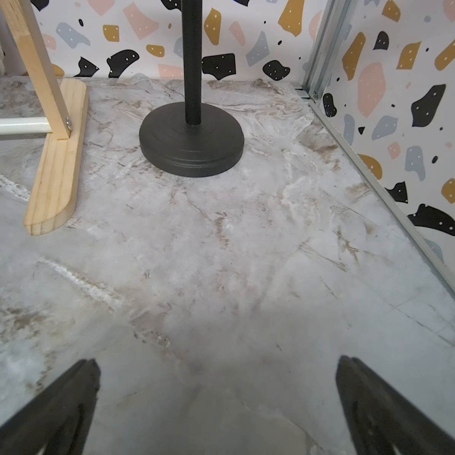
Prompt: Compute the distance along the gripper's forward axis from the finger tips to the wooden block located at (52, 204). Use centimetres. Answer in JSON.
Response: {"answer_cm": 11.7}

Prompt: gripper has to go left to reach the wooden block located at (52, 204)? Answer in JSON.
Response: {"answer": true}

